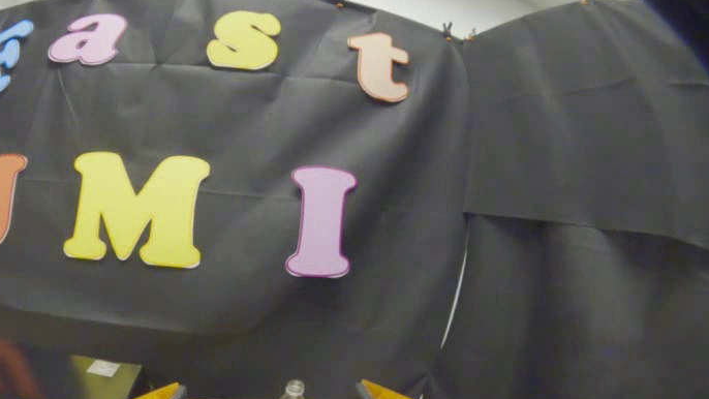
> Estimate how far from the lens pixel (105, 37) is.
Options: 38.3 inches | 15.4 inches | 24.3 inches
24.3 inches
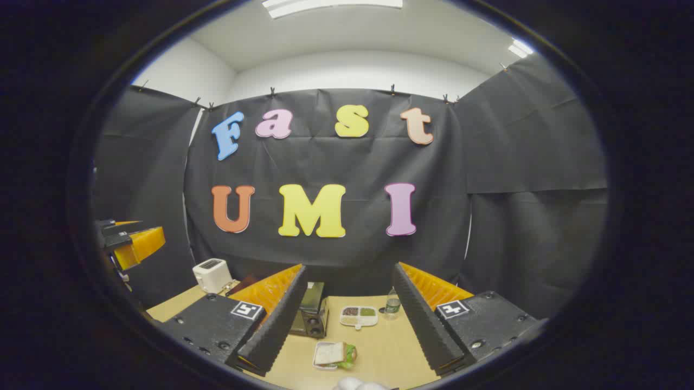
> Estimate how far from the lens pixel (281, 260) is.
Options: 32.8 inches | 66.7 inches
32.8 inches
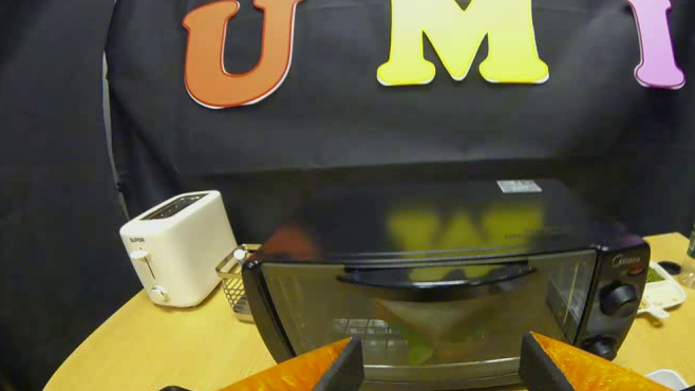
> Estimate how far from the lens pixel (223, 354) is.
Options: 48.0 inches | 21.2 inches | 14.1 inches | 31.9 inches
14.1 inches
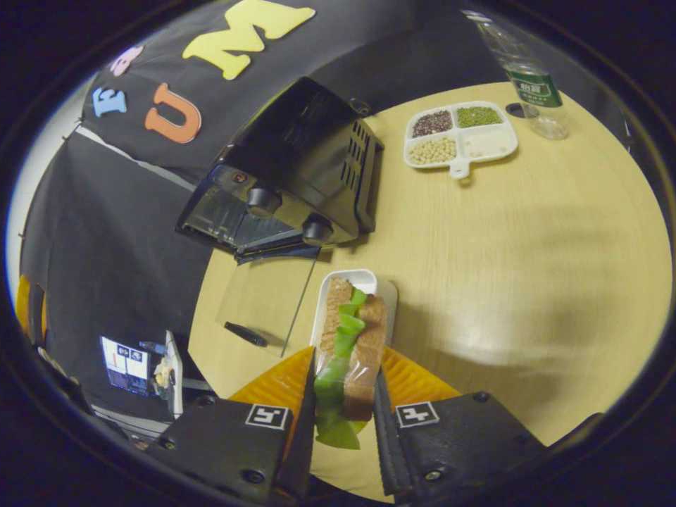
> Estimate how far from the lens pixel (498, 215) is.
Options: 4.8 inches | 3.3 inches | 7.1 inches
7.1 inches
